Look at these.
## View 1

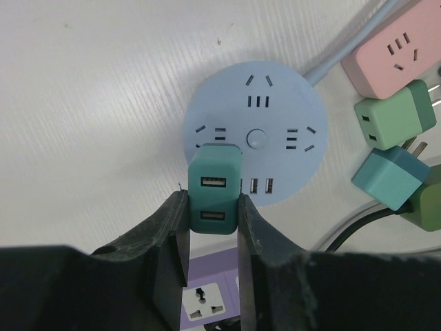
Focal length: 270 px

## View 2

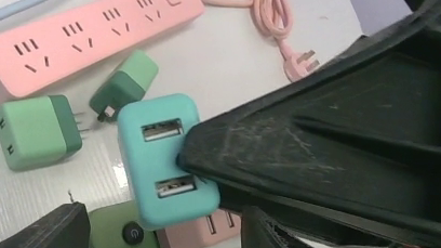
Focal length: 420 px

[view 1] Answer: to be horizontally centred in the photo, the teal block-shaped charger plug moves left.
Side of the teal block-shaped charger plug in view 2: left.
